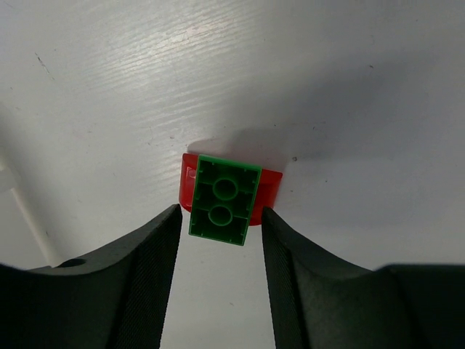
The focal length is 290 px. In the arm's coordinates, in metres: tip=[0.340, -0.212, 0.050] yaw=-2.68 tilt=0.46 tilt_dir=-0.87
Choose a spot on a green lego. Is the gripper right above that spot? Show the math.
Green lego: pixel (227, 185)
Where the gripper would land: (220, 208)
Error right in the image ≈ 0.004 m
Error up in the image ≈ 0.014 m
Image right, in the arm's axes = (cos(yaw), sin(yaw)) = (cos(-2.68), sin(-2.68)) = (-0.895, -0.445)
Image up, in the arm's axes = (-sin(yaw), cos(yaw)) = (0.445, -0.895)
Move = error right × image right + error up × image up = 0.004 × (-0.895, -0.445) + 0.014 × (0.445, -0.895) = (0.003, -0.014) m
Goal = tip + move = (0.340, -0.212) + (0.003, -0.014) = (0.343, -0.226) m
Distance to move = √(0.003² + (-0.014)²) = 0.014 m
Lined up (within 0.02 m)? 0.014 < 0.02, so yes
